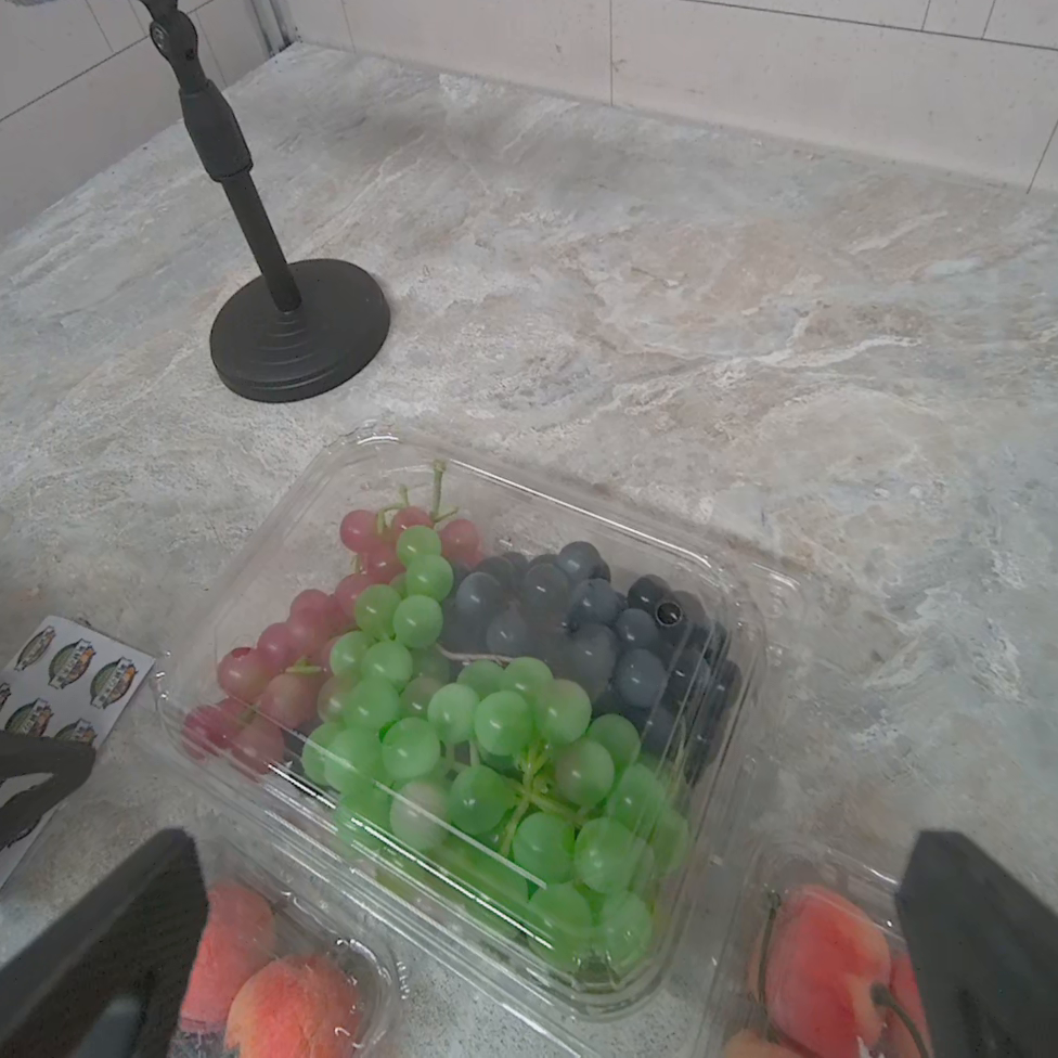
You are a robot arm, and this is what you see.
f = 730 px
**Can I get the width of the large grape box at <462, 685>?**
The breadth of the large grape box at <462, 685> is about 10.8 inches.

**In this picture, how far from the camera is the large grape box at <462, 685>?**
The large grape box at <462, 685> is at a depth of 9.6 inches.

